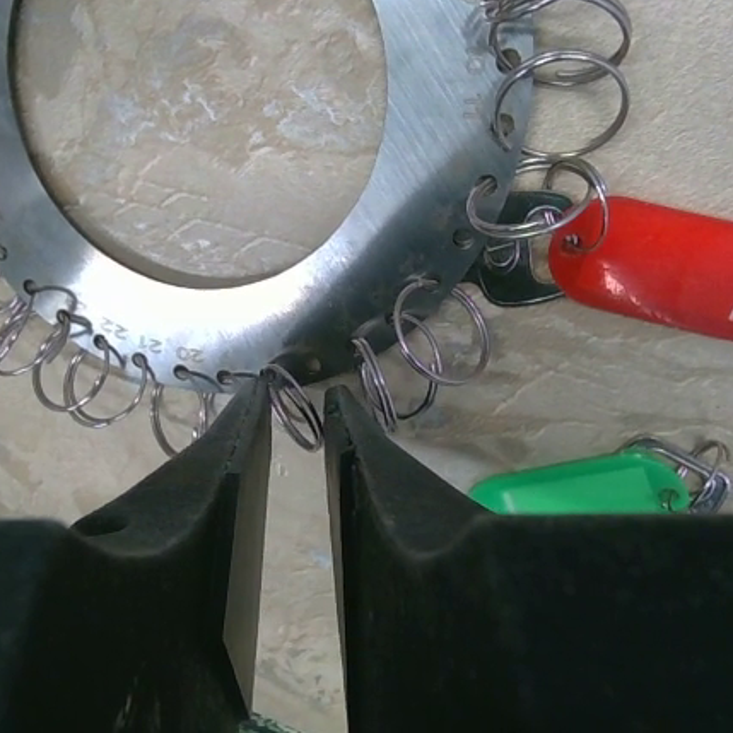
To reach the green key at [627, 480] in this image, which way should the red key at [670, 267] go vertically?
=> down
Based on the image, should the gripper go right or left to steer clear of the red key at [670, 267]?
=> left
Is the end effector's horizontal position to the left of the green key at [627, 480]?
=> Yes.
